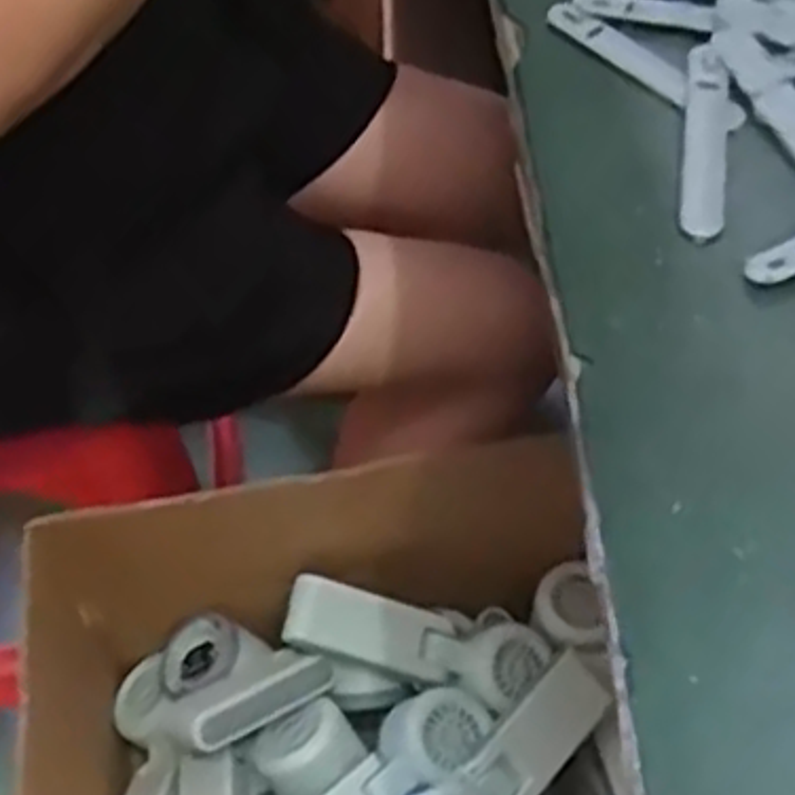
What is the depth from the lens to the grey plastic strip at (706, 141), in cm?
45.7
